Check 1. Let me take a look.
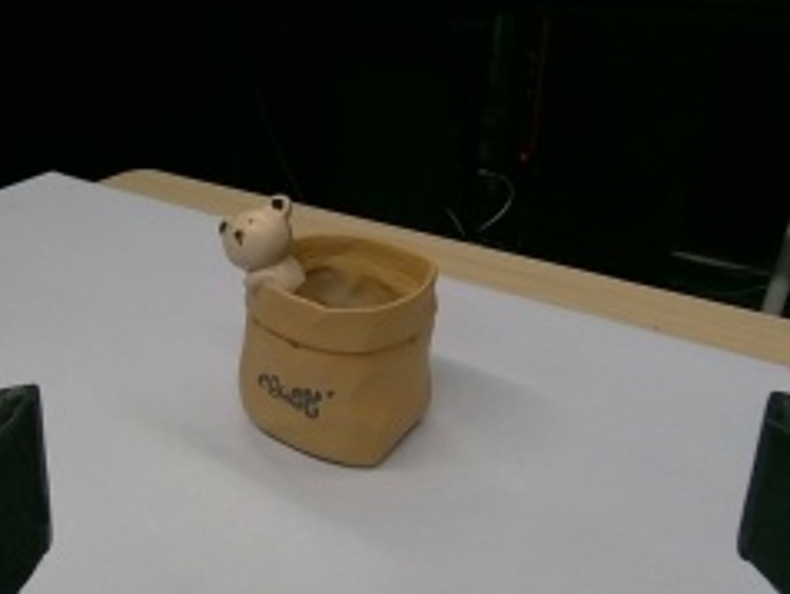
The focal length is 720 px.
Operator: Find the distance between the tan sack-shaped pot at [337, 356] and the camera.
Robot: around 27.7 cm
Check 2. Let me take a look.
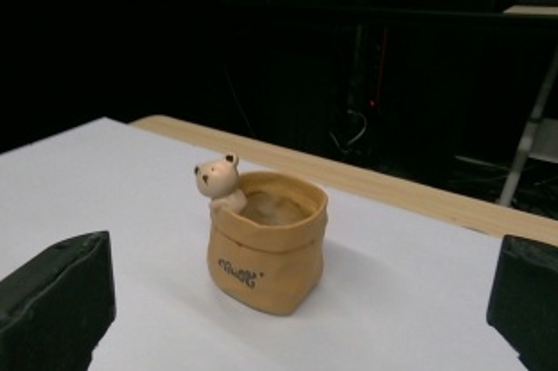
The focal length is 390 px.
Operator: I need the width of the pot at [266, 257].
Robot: around 7.6 cm
